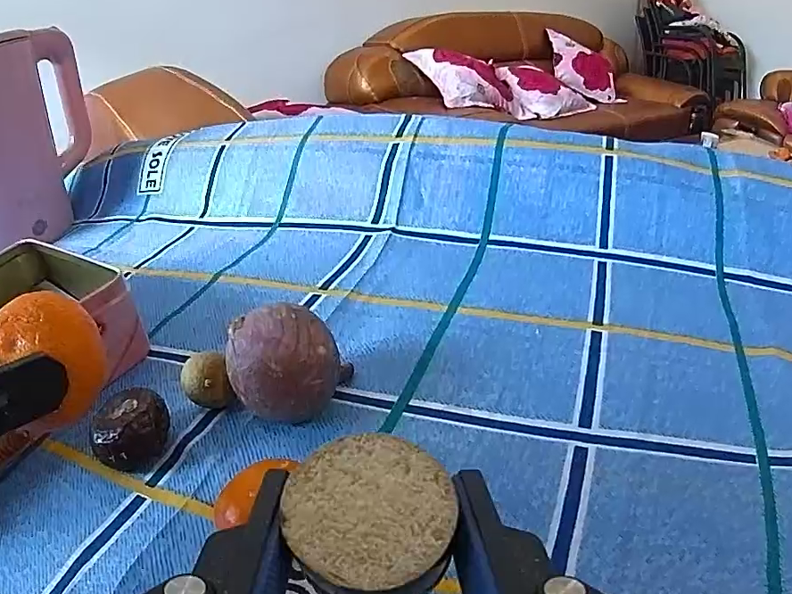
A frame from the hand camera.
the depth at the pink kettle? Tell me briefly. The pink kettle appears at a camera distance of 39.1 cm.
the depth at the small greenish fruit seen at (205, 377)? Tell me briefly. The small greenish fruit seen at (205, 377) appears at a camera distance of 22.9 cm.
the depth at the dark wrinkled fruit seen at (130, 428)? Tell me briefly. The dark wrinkled fruit seen at (130, 428) appears at a camera distance of 20.4 cm.
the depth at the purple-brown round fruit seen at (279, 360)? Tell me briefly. The purple-brown round fruit seen at (279, 360) appears at a camera distance of 20.5 cm.
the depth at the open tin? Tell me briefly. The open tin appears at a camera distance of 25.6 cm.
